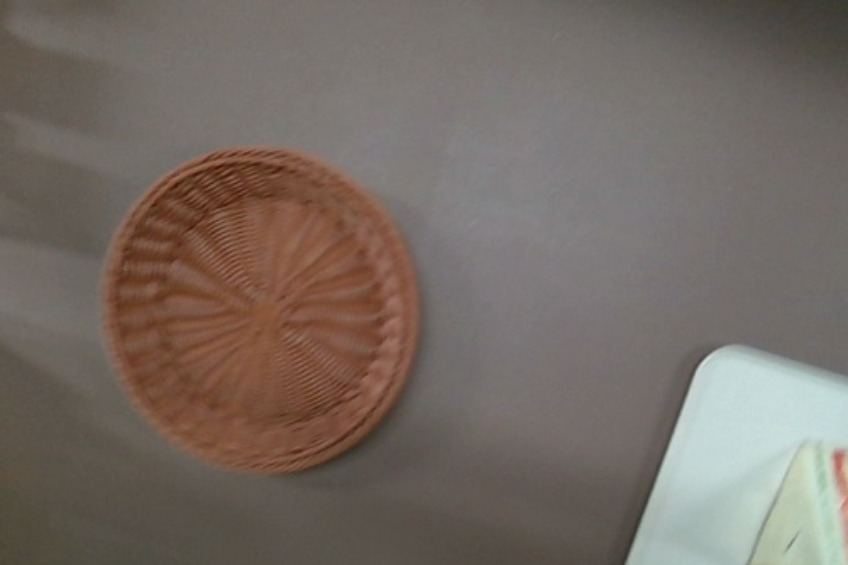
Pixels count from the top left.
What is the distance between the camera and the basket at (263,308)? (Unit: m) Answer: About 0.633 meters
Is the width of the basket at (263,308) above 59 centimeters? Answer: No
